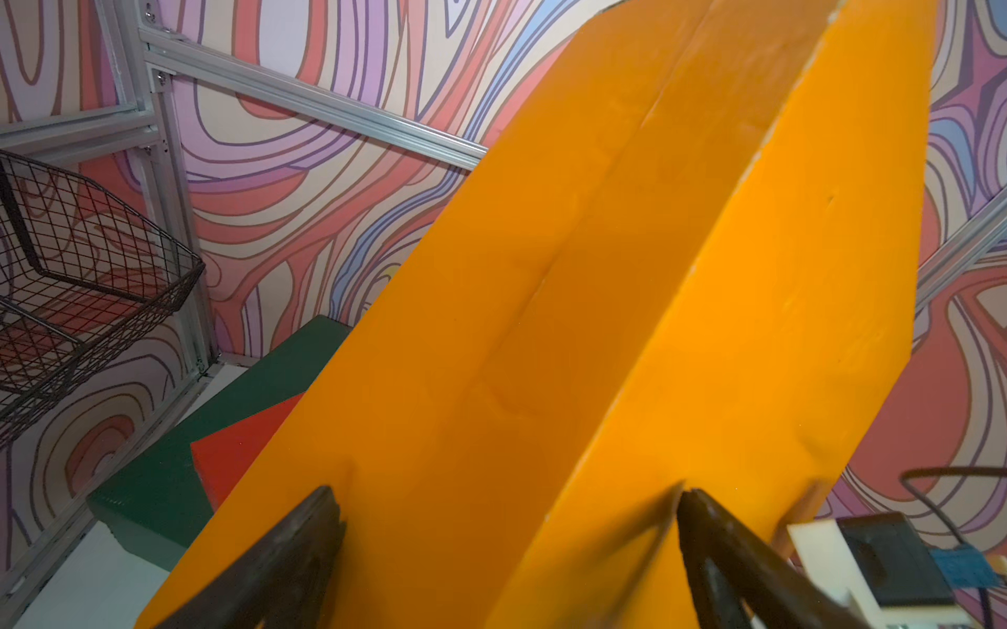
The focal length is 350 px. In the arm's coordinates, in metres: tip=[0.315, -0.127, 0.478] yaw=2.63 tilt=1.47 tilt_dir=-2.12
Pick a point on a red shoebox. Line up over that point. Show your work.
Red shoebox: pixel (240, 452)
Going straight down, the gripper lands at: (505, 508)
Gap right in the picture ≈ -0.159 m
Gap up in the picture ≈ 0.141 m
Picture right, in the arm's axes = (cos(yaw), sin(yaw)) = (cos(2.63), sin(2.63)) = (-0.872, 0.490)
Picture up, in the arm's axes = (-sin(yaw), cos(yaw)) = (-0.490, -0.872)
Move = gap right × picture right + gap up × picture up = -0.159 × (-0.872, 0.490) + 0.141 × (-0.490, -0.872) = (0.070, -0.201) m
Target = tip + move = (0.315, -0.127) + (0.070, -0.201) = (0.385, -0.328) m
Distance to move = √(0.070² + (-0.201)²) = 0.213 m
Lined up before moving (within 0.02 m)? 0.213 ≥ 0.02, so no
